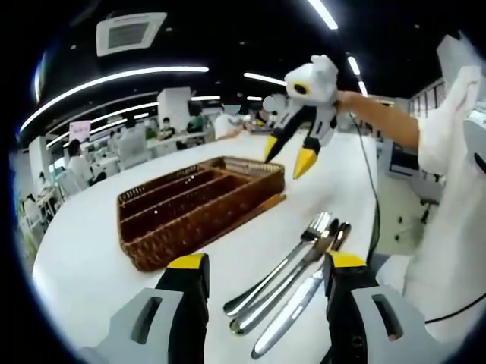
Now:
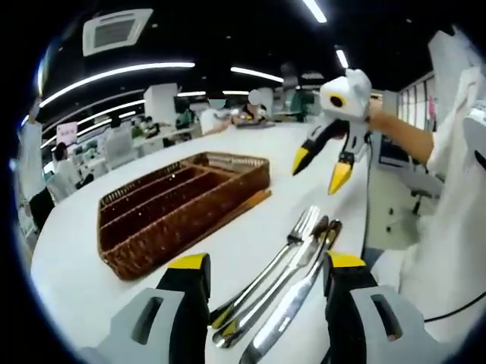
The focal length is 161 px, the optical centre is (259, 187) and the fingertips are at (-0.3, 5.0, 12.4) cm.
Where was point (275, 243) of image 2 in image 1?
[290, 242]
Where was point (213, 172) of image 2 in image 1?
[232, 175]
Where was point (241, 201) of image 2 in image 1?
[259, 203]
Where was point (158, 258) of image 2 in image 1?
[179, 251]
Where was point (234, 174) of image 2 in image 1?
[252, 178]
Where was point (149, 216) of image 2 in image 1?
[170, 213]
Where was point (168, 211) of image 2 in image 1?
[191, 209]
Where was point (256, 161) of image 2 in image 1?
[272, 167]
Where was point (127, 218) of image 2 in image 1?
[148, 213]
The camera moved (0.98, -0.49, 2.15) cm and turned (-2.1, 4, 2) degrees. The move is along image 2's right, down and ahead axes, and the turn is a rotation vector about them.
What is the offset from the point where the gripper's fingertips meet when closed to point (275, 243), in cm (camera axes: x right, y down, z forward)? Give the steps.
In image 1: (290, 242)
Lens distortion: too large to triangulate
Depth by eye ≈ 19.9 cm
Right of the camera ≈ 2.1 cm
Down from the camera ≈ 7.3 cm
Offset = (right, down, depth) − fingertips = (2.1, 7.3, 19.9) − (-0.3, 5.0, 12.4) = (2.4, 2.3, 7.5) cm
If I closed now, would that point be between the fingertips? no
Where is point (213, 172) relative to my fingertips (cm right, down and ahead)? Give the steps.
In image 1: (232, 175)
Lens distortion: small
With the camera's turn undone = (232, 175) rotated by (2.1, -4, -2) degrees = (220, 170)
Parallax in x = 220 − 213 = 7 px, too small to triangulate
Depth by eye ≈ 31.9 cm
Right of the camera ≈ -9.5 cm
Down from the camera ≈ -3.0 cm
Offset = (right, down, depth) − fingertips = (-9.5, -3.0, 31.9) − (-0.3, 5.0, 12.4) = (-9.2, -8.0, 19.5) cm
If I closed now, would that point be between the fingertips? no
